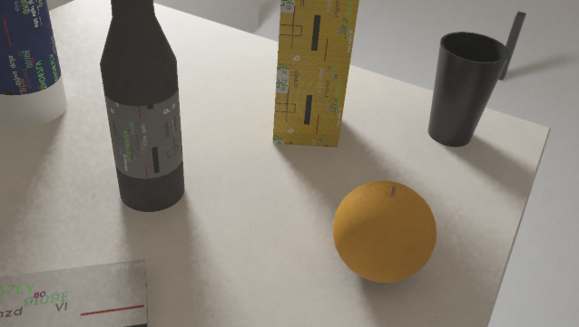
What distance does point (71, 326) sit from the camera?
40.6cm

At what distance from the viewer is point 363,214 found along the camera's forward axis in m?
0.434

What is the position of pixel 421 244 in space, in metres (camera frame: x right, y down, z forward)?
(0.100, 0.061, 0.432)

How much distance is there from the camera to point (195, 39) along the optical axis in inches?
30.98

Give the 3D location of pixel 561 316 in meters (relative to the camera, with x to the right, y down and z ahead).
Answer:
(0.714, 0.402, 1.504)

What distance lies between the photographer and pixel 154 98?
0.448m

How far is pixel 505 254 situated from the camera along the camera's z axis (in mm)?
507

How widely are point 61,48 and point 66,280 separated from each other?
0.409 metres

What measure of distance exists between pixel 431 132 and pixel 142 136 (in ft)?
1.072

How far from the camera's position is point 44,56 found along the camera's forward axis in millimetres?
576

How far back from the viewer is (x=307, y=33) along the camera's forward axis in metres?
0.529

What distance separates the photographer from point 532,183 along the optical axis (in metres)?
0.588

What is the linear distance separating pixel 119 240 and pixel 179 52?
33.9cm

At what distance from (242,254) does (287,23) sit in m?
0.213

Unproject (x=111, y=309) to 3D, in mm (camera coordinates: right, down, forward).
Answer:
(-130, 107, 420)

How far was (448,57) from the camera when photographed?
56.6cm

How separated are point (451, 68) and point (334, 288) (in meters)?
0.256
